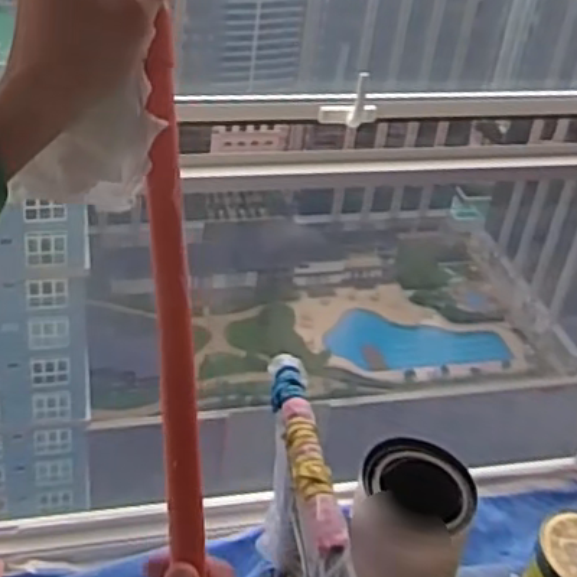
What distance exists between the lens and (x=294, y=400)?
1.111 metres

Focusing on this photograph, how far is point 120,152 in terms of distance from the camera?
0.438 m

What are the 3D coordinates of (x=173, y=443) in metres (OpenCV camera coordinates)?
(-0.065, 0.081, 0.465)

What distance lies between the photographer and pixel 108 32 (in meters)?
0.393

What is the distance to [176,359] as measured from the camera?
45.2 centimetres

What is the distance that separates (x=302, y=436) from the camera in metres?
1.071

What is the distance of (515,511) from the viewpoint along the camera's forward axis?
2.160m

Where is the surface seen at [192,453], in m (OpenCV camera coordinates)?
(-0.054, 0.086, 0.463)

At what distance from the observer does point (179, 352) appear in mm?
451

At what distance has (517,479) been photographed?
234.6cm

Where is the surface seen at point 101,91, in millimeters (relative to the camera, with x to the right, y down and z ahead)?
(-100, -105, 410)

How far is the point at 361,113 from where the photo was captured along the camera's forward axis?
55.39 inches
